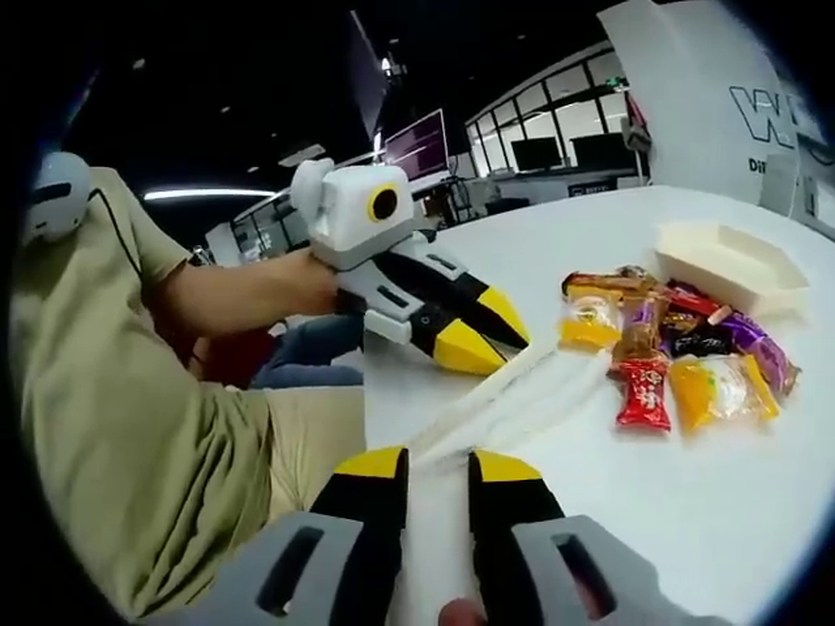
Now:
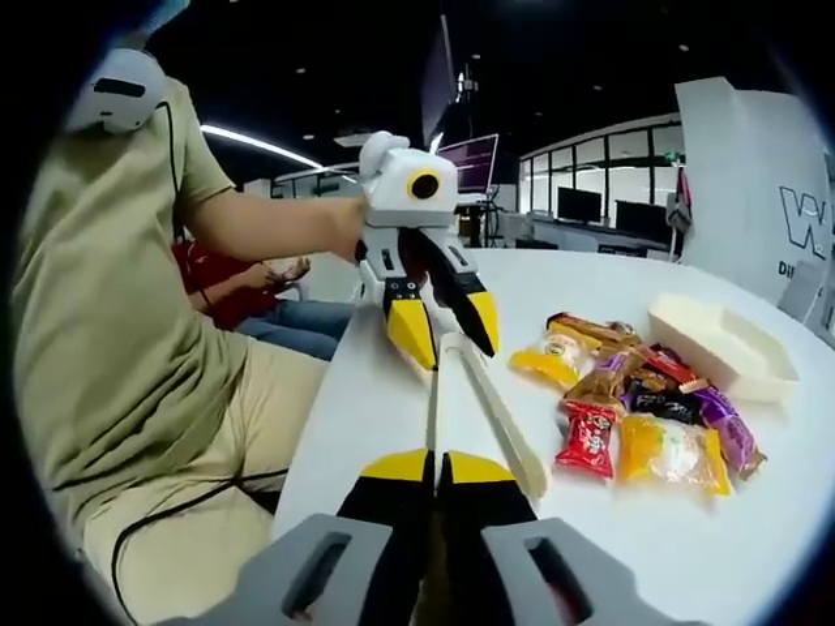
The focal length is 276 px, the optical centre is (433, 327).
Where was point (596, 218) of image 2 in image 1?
[557, 161]
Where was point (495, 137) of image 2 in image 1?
[439, 113]
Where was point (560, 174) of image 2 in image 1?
[508, 128]
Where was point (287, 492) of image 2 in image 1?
hidden
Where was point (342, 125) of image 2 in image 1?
[283, 148]
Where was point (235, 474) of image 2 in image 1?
hidden
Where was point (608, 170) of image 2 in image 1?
[554, 111]
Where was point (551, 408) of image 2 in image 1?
[603, 374]
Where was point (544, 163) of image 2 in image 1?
[490, 122]
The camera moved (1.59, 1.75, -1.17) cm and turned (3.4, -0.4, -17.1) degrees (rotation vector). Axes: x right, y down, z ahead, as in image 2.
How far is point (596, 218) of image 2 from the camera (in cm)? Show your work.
In image 1: (557, 161)
Lens distortion: too large to triangulate
Estimated depth ≈ 254.2 cm
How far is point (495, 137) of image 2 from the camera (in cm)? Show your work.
In image 1: (439, 113)
Lens distortion: too large to triangulate
Estimated depth ≈ 73.3 cm
